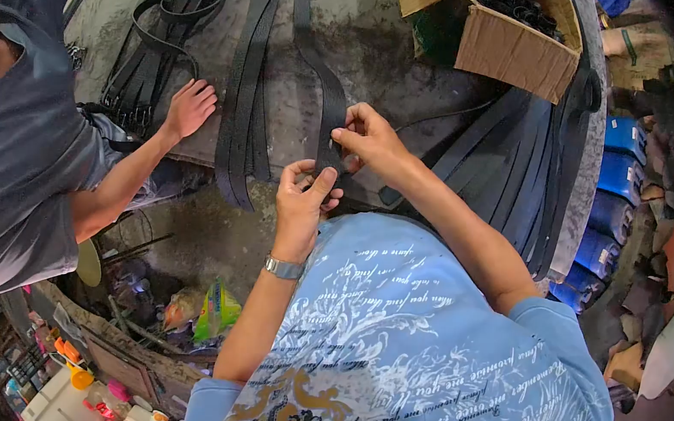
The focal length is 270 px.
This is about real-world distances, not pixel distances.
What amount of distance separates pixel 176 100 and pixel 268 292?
0.45 m

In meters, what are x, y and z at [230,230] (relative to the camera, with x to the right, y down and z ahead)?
(-0.582, 0.101, 1.359)

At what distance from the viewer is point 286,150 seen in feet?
1.64

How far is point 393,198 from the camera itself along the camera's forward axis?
1.677 ft

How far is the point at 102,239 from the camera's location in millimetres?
1161

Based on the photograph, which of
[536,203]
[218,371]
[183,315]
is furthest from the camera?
[183,315]

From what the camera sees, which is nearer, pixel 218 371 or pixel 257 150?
pixel 218 371

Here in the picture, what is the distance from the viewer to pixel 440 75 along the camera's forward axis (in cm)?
46.7

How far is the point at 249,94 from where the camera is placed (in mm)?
479

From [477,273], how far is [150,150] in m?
0.58

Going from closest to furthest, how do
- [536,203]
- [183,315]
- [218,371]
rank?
[218,371]
[536,203]
[183,315]

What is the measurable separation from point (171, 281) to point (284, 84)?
4.916 ft

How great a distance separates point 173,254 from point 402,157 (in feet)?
5.08

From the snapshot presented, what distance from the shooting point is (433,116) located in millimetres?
487

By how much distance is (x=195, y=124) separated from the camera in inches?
18.91

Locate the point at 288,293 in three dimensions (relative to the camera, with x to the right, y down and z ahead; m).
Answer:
(-0.066, 0.113, 0.346)

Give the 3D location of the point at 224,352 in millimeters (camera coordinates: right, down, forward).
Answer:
(-158, 198, 309)

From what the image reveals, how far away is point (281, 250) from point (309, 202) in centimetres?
7.4

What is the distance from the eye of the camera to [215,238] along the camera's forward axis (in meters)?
1.36

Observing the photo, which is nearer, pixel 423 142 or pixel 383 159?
pixel 383 159

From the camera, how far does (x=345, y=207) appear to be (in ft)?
1.72

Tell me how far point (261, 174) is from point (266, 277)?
250 mm
